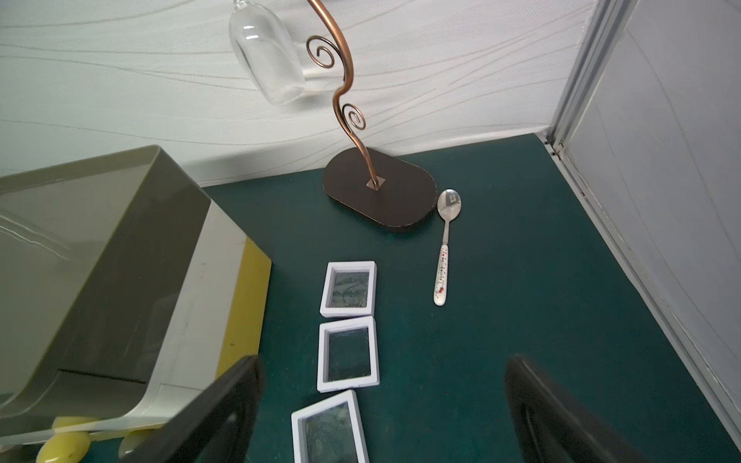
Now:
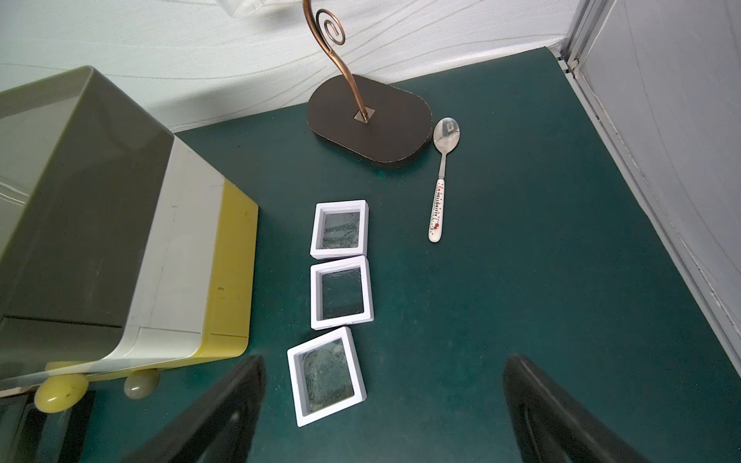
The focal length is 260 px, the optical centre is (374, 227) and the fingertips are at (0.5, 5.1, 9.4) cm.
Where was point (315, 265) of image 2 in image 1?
[324, 324]
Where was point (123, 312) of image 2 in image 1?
[150, 367]
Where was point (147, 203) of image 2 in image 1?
[183, 262]
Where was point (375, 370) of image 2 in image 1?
[380, 439]
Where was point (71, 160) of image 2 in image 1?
[136, 220]
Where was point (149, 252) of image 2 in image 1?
[178, 308]
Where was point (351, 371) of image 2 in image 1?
[356, 440]
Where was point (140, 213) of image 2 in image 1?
[176, 271]
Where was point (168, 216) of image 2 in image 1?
[197, 273]
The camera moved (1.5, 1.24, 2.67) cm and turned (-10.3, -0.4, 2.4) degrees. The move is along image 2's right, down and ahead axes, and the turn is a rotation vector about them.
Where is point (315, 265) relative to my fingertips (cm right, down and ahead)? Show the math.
Match in image 1: (324, 324)
Lens distortion: small
Without the rotation = (324, 324) rotated by (10.3, 0.4, -2.4) degrees = (331, 275)
Disparity in x = 331 - 315 = 16 px
Pixels from centre = 331 - 374 = -43 px
Depth = (focal length * move right - pixels from centre * move ahead) / disparity = (260 * 1.5 - (-43) * 2.67) / 16 = (390 - (-114.81)) / 16 = 504.81 / 16 = 31.6 cm
Right of the camera ≈ -7.2 cm
Down from the camera ≈ 4.4 cm
Offset = (right, down, depth) - fingertips = (-7.2, 4.4, 31.6) - (0.5, 5.1, 9.4) = (-7.7, -0.7, 22.2) cm
Between the fingers? no
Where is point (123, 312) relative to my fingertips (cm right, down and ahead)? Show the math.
Match in image 1: (150, 367)
Lens distortion: small
Without the rotation = (150, 367) rotated by (10.3, 0.4, -2.4) degrees = (175, 319)
Disparity in x = 175 - 123 = 52 px
Pixels from centre = 175 - 374 = -199 px
Depth = (focal length * move right - pixels from centre * move ahead) / disparity = (260 * 1.5 - (-199) * 2.67) / 52 = (390 - (-531.33)) / 52 = 921.33 / 52 = 17.7 cm
Right of the camera ≈ -17.2 cm
Down from the camera ≈ 5.4 cm
Offset = (right, down, depth) - fingertips = (-17.2, 5.4, 17.7) - (0.5, 5.1, 9.4) = (-17.7, 0.3, 8.3) cm
Between the fingers? no
